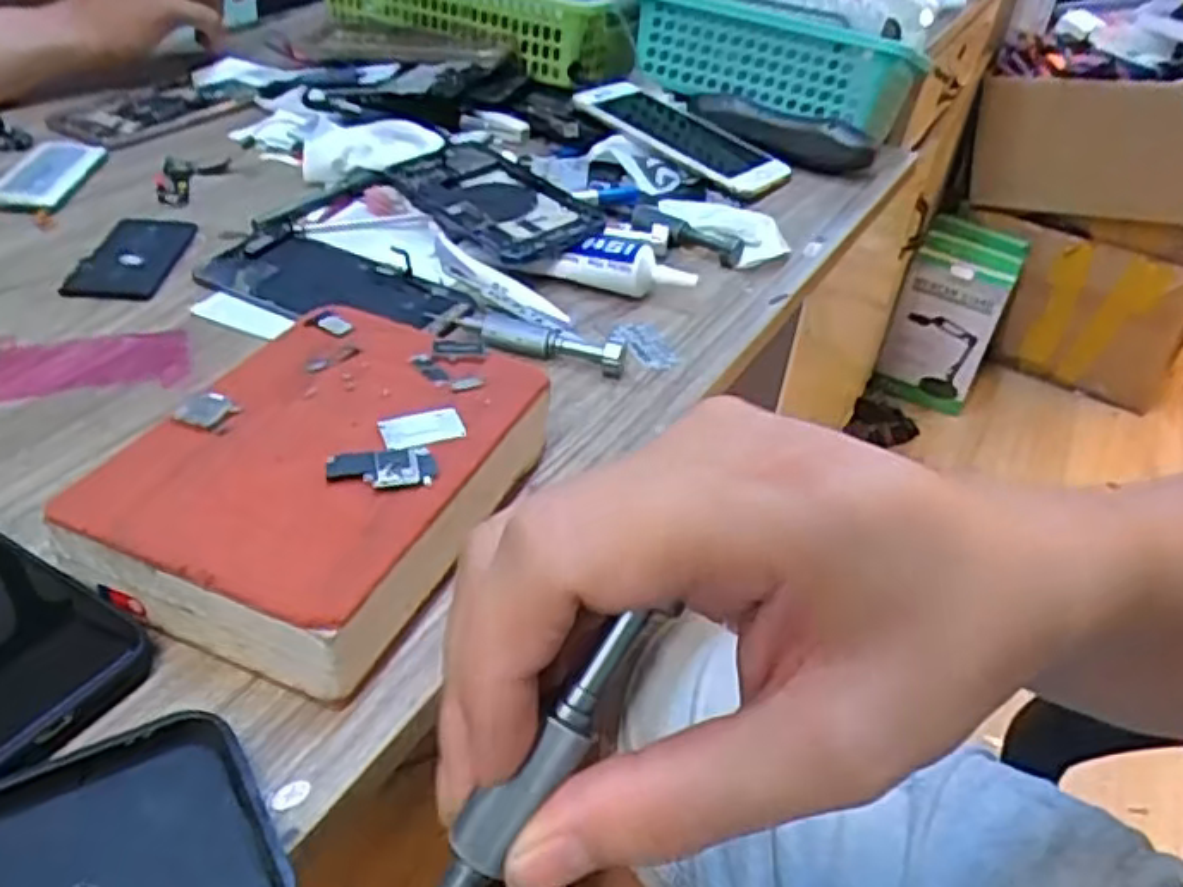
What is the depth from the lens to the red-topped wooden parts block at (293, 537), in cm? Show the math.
Edges: (419, 329), (176, 639)
True size parallel to the image plane ≈ 15.2 cm
Size in the image = √((419 − 176)² + (639 − 329)²) = 394 px
Focal length ≈ 970 px
Depth = focal length × true size ÷ size in the image = 970 × 15.2 ÷ 394 = 37.4 cm
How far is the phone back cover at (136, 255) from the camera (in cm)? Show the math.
Edges: (58, 293), (197, 226)
True size parallel to the image plane ≈ 8.5 cm
Size in the image = √((197 − 58)² + (293 − 226)²) = 154 px
Depth = focal length × true size ÷ size in the image = 970 × 8.5 ÷ 154 = 53.5 cm
